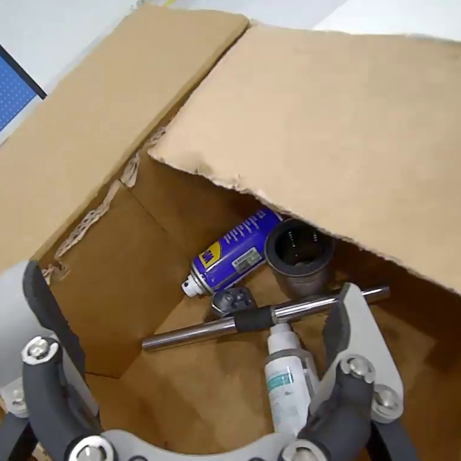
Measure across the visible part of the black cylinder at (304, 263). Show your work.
Actual span ≈ 5.5 cm
Opposite edges: (264, 247), (332, 275)
Span in pixels = √((332 - 264)² + (275 - 247)²) = 74 px
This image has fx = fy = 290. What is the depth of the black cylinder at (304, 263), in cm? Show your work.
Distance = focal length × actual span / span in pixels = 290 × 5.5 / 74 = 21.6 cm
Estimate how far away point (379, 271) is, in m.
0.242
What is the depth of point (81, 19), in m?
2.192
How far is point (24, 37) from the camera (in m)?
2.059
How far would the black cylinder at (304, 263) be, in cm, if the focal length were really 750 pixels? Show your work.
Distance = focal length × actual span / span in pixels = 750 × 5.5 / 74 = 55.7 cm
